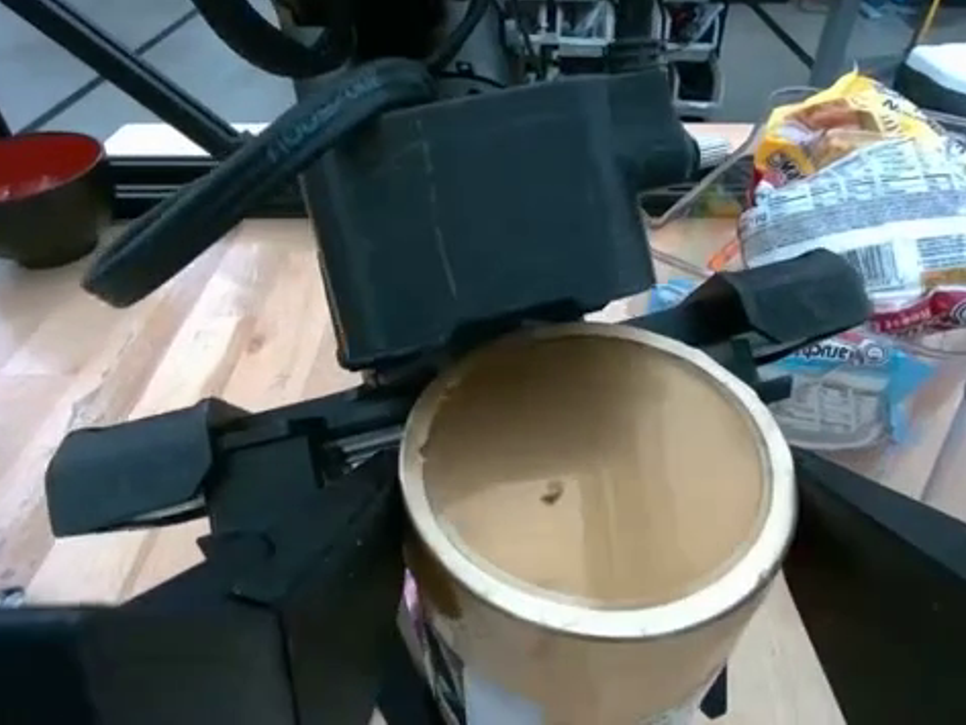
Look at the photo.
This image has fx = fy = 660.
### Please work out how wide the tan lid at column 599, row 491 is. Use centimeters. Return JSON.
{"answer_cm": 5.5}

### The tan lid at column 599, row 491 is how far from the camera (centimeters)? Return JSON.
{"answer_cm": 10.3}

